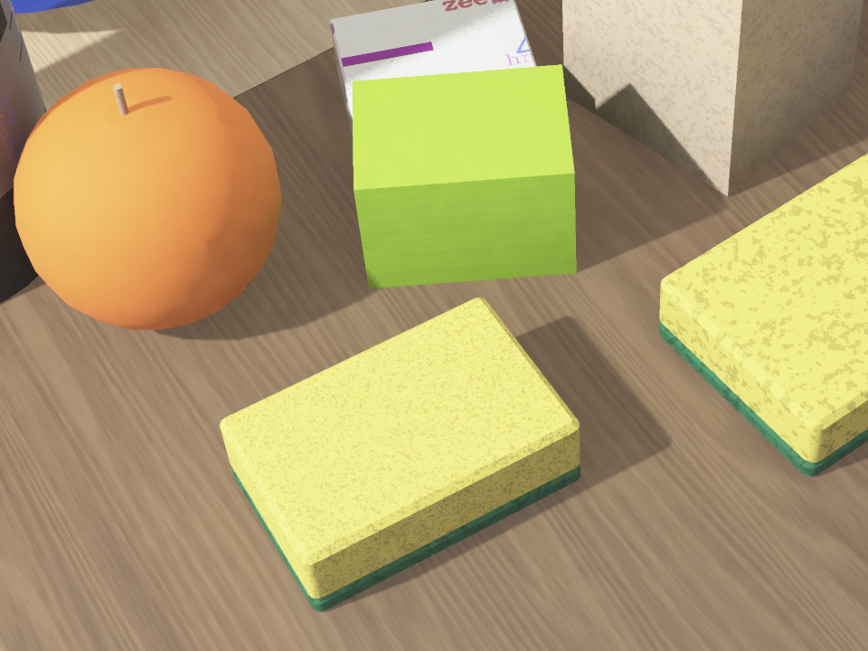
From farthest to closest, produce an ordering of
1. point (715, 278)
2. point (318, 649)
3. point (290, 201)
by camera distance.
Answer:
point (290, 201)
point (715, 278)
point (318, 649)

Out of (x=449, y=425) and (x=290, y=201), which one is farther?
(x=290, y=201)

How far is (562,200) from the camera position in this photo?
0.56 m

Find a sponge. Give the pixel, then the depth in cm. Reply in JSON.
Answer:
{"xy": [401, 451], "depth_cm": 51.7}

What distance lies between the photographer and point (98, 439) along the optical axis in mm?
562

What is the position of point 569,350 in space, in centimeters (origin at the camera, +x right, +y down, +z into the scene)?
(4.1, 0.8, 57.0)

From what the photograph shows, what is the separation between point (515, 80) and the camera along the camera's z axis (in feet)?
1.90

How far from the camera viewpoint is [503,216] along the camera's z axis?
567 mm

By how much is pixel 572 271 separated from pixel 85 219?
153 millimetres

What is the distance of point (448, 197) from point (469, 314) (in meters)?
0.04

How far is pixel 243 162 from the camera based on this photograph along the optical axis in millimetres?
548

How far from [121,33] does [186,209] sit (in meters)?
0.16

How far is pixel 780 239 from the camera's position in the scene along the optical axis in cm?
55.8

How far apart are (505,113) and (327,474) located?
0.426 feet

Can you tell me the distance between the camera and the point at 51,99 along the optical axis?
25.77 inches

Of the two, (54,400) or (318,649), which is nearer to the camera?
(318,649)

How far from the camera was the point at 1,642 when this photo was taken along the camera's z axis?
0.52 metres

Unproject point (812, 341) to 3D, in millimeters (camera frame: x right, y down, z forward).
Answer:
(108, 4, 533)
